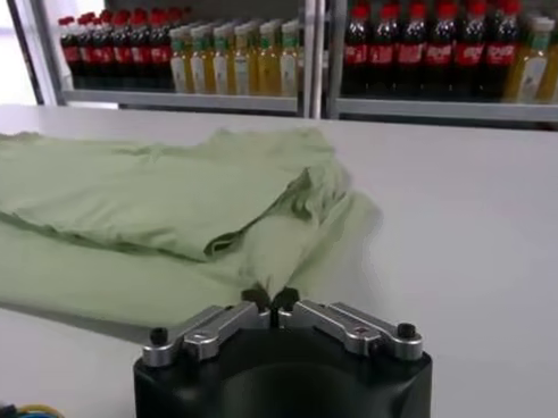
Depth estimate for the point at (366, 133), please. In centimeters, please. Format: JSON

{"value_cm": 60.1}

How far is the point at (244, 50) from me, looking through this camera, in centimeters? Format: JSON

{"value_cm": 112.8}

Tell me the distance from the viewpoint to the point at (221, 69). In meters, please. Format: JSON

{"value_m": 1.162}

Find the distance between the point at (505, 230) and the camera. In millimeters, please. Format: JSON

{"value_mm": 362}

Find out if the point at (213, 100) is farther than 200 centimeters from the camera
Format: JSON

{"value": false}

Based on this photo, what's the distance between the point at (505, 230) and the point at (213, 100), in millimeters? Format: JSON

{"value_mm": 999}

